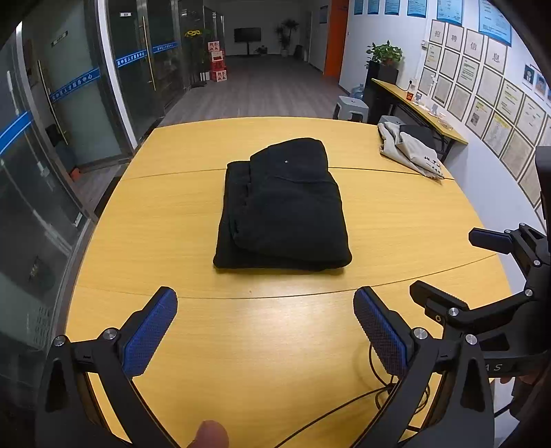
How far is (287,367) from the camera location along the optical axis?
31.7cm

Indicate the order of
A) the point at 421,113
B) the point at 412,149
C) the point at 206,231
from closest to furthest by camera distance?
the point at 206,231 → the point at 412,149 → the point at 421,113

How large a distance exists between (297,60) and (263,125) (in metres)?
6.383

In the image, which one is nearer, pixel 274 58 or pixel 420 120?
pixel 420 120

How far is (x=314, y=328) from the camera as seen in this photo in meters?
0.362

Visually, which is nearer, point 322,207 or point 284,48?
point 322,207

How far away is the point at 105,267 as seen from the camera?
0.423 metres

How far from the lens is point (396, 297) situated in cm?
38.8

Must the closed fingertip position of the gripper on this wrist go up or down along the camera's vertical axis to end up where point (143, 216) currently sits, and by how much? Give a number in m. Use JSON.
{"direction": "up", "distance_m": 0.066}

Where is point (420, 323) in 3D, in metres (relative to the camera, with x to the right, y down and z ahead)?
(0.350, 0.218, 0.344)

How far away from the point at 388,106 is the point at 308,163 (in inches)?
87.98

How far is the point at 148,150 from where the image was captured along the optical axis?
2.411ft

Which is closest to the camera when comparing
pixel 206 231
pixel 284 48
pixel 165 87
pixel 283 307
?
pixel 283 307

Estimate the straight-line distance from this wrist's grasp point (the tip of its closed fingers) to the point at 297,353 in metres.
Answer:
0.287

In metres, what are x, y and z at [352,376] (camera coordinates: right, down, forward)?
(0.161, 0.279, 0.298)

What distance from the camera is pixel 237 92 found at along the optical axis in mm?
2981

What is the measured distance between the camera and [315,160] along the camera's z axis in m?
0.490

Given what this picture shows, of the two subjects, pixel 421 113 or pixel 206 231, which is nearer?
pixel 206 231

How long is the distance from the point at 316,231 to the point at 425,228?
399 millimetres

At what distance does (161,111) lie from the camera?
8.088ft

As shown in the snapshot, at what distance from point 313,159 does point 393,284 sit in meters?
0.354

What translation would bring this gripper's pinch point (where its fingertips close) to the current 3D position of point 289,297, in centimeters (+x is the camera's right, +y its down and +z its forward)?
(4.6, 10.5, 26.9)

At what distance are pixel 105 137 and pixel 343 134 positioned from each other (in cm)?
244.2

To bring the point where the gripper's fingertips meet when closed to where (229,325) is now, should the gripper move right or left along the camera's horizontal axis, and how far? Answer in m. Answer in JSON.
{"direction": "left", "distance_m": 0.071}

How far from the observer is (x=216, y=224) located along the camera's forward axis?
510mm

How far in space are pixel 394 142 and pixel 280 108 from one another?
7.399ft

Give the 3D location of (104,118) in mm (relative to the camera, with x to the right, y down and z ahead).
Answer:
(-1834, -1227, 1608)
